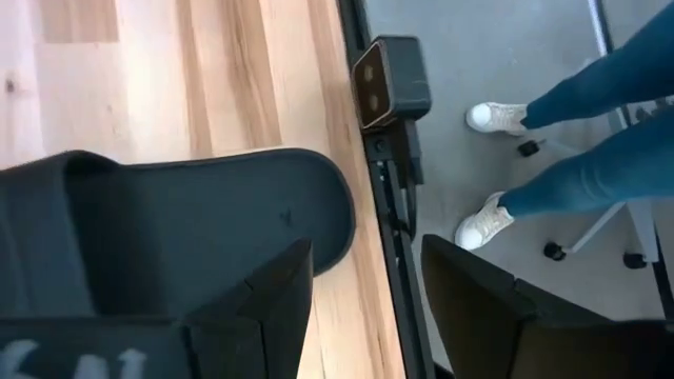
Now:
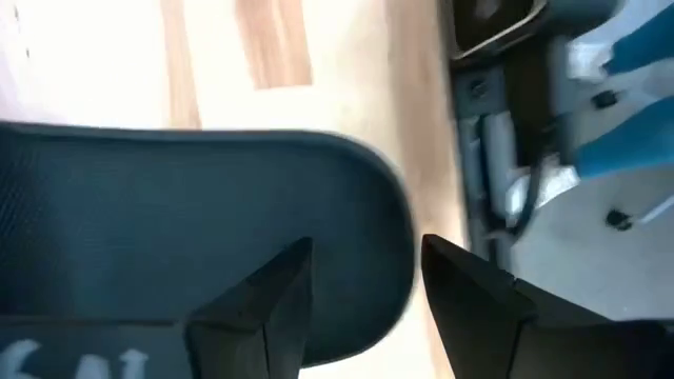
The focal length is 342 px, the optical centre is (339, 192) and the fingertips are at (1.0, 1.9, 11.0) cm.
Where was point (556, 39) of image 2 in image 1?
[407, 121]
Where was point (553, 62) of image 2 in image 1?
[408, 132]
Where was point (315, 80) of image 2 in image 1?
[283, 141]
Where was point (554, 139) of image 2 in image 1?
[414, 172]
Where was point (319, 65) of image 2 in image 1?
[285, 132]
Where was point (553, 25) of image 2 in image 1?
[401, 114]
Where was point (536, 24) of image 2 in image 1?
[394, 113]
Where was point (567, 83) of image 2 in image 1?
[415, 142]
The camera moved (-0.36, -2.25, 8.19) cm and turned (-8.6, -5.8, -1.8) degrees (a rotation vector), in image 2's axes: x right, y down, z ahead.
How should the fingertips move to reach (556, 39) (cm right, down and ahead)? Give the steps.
Match in image 1: (407, 121)
Lens distortion: small
Corrected for the turn = (407, 121) rotated by (8.6, 5.8, 1.8) degrees = (451, 65)
Disparity in x = 451 − 556 = -105 px
Pixels from centre = 451 − 339 = 112 px
Depth = (focal length × move right − pixels from centre × move ahead) / disparity = (342 × (-0.36) − 112 × 8.19) / (-105) = (-123.12 − 917.28) / (-105) = -1040.4 / (-105) = 9.9 cm
Right of the camera = (x − centre x) × depth / focal length = (556 − 339) × 9.9 / 342 = 6.3 cm
Down from the camera = (y − centre y) × depth / focal length = (39 − 192) × 9.9 / 342 = -4.4 cm
Offset = (right, down, depth) − fingertips = (6.3, -4.4, 9.9) − (1.0, 1.9, 11.0) = (5.3, -6.3, -1.1) cm
Between the fingers? no
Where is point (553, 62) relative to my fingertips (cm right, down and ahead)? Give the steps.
Match in image 1: (408, 132)
Lens distortion: small
Corrected for the turn = (408, 132) rotated by (8.6, 5.8, 1.8) degrees = (451, 78)
Disparity in x = 451 − 553 = -102 px
Pixels from centre = 451 − 339 = 112 px
Depth = (focal length × move right − pixels from centre × move ahead) / disparity = (342 × (-0.36) − 112 × 8.19) / (-102) = (-123.12 − 917.28) / (-102) = -1040.4 / (-102) = 10.2 cm
Right of the camera = (x − centre x) × depth / focal length = (553 − 339) × 10.2 / 342 = 6.4 cm
Down from the camera = (y − centre y) × depth / focal length = (62 − 192) × 10.2 / 342 = -3.9 cm
Offset = (right, down, depth) − fingertips = (6.4, -3.9, 10.2) − (1.0, 1.9, 11.0) = (5.4, -5.8, -0.8) cm
Between the fingers? no
